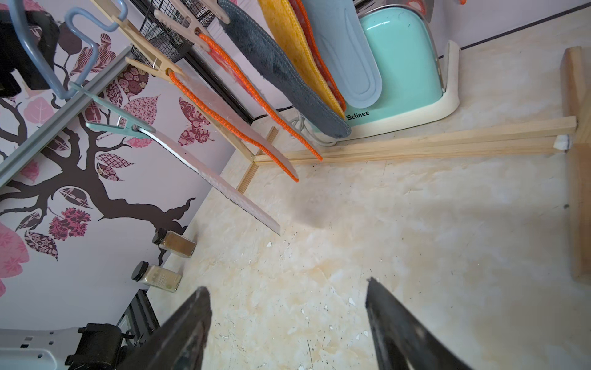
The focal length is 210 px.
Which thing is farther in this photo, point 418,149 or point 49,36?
point 418,149

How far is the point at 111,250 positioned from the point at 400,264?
806 millimetres

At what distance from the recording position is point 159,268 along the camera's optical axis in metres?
0.534

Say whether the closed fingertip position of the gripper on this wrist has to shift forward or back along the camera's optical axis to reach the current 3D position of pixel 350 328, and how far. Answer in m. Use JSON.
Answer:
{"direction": "forward", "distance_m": 0.165}

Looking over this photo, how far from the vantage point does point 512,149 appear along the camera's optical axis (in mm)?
250

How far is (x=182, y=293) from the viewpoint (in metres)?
0.529

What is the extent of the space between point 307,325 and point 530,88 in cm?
43.5

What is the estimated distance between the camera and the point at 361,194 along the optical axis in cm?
35.9

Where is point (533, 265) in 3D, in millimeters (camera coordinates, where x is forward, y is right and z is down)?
(196, 233, 77)

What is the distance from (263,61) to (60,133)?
26.01 inches

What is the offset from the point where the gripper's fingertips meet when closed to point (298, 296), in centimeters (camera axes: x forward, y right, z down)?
(23.2, 1.5, 12.4)

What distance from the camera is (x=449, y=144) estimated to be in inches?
11.33

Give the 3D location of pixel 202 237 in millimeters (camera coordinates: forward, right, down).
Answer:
(626, -259, 166)

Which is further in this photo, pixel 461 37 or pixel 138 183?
pixel 138 183

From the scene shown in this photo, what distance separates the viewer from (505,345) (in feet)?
0.596

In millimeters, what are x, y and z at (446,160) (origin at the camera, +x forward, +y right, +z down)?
(300, 230, -24)

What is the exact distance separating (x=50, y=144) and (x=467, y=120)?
3.103ft

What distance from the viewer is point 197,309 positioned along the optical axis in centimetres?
8.2

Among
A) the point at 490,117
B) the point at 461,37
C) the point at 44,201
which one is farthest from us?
the point at 44,201

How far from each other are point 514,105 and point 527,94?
0.019 m

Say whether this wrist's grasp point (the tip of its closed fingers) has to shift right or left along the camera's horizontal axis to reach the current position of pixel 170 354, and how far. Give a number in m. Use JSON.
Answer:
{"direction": "left", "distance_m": 0.038}

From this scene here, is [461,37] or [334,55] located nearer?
[334,55]

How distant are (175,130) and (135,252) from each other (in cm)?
41.6

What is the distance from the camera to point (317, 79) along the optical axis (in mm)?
302

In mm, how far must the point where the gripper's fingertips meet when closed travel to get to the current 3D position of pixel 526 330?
233

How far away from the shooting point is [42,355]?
33.2 centimetres

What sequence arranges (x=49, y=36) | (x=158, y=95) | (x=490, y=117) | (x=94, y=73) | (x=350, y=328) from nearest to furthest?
(x=49, y=36) < (x=350, y=328) < (x=490, y=117) < (x=94, y=73) < (x=158, y=95)
